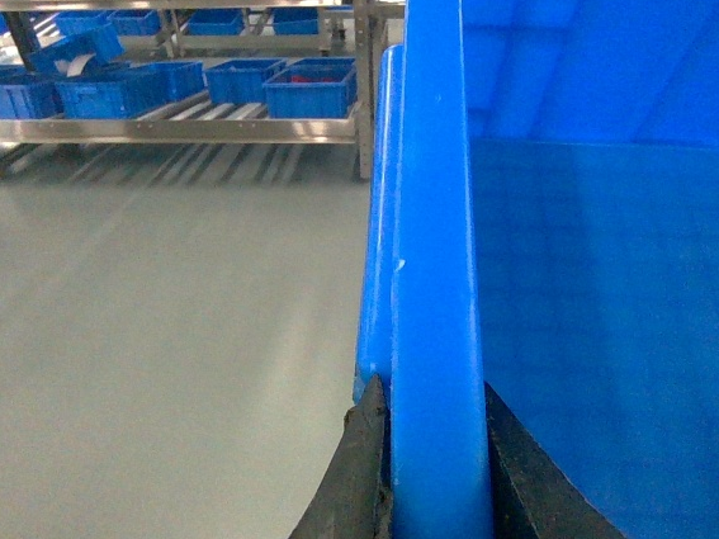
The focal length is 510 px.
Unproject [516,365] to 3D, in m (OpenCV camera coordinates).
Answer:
(0.077, 0.047, 0.247)

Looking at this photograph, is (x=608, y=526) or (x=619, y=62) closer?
(x=608, y=526)

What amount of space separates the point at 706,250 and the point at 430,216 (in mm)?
254

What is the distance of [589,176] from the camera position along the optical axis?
30.4 cm

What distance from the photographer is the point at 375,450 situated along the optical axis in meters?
0.075

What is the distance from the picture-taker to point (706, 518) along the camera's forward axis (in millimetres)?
225

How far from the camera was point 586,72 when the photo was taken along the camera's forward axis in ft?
0.879

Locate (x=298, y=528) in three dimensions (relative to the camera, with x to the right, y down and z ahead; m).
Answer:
(-0.008, 0.034, 0.066)

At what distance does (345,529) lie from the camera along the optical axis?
0.211 feet

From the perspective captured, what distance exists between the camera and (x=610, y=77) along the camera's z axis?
271 millimetres

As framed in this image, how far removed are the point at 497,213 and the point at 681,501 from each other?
0.168 meters

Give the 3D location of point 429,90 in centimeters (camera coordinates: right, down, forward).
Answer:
(1.6, -4.1, 11.6)

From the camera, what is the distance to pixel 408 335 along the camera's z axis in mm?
87

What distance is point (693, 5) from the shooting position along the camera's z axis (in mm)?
225

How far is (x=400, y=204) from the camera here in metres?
0.101

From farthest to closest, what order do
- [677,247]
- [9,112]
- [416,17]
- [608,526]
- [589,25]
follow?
[9,112]
[677,247]
[589,25]
[416,17]
[608,526]

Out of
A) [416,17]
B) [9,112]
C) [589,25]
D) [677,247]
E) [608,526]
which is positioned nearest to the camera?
[608,526]

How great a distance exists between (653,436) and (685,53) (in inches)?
7.45

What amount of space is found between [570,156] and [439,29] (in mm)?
212

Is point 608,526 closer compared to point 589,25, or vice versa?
point 608,526

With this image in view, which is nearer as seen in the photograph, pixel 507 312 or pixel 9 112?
pixel 507 312

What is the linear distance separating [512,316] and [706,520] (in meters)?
0.125

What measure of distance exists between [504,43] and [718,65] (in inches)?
4.39
